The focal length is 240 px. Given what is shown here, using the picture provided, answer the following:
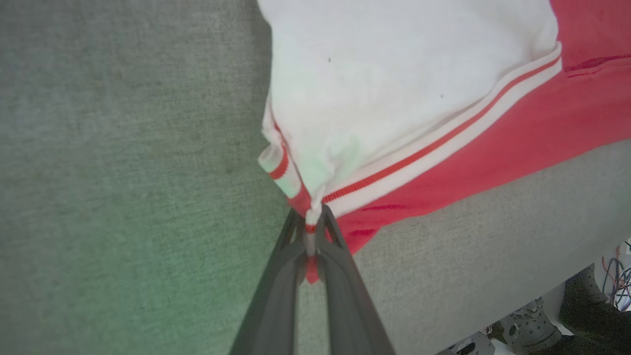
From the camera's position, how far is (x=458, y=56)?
0.390 ft

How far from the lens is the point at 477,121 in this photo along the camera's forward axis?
0.130 m

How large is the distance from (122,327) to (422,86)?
174 mm

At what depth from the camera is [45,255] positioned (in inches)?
3.52

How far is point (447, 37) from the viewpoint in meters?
0.115

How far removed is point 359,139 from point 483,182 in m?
0.089

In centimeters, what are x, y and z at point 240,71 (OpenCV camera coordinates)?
(-3.1, -4.2, 10.1)

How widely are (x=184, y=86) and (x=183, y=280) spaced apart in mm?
83

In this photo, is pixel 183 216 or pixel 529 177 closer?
pixel 183 216

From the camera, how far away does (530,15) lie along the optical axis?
12.6 centimetres

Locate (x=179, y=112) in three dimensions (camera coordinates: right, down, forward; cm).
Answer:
(-5.5, -2.4, 9.7)

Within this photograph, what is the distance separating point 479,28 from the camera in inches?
4.69

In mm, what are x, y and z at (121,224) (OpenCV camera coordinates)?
(-78, 21, 96)

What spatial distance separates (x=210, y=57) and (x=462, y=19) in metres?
0.120

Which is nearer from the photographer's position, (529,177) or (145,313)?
(145,313)

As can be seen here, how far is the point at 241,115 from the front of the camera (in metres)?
0.103

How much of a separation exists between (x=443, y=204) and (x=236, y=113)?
118 mm

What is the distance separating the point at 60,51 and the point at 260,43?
7.3cm

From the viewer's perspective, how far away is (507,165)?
0.143 meters

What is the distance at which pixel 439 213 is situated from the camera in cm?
14.4

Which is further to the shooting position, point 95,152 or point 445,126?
point 445,126

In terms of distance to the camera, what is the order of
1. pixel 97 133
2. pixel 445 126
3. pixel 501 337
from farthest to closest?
pixel 501 337, pixel 445 126, pixel 97 133

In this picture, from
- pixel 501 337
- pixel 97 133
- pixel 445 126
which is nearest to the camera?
pixel 97 133
